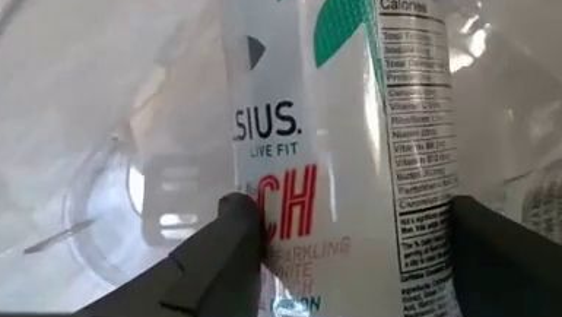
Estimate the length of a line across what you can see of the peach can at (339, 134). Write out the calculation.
Physical size ≈ 4.9 cm
Edge pixels: (236, 145), (453, 123)
Size in pixels = √((453 - 236)² + (145 - 123)²) = 218 px
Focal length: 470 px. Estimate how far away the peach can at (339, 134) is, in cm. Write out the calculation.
Depth = focal length × physical size / size in pixels = 470 × 4.9 / 218 = 10.6 cm
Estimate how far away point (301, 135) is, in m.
0.097
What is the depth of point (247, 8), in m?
0.103
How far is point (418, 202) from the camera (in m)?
0.097
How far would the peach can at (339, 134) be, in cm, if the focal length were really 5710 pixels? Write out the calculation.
Depth = focal length × physical size / size in pixels = 5710 × 4.9 / 218 = 128.3 cm
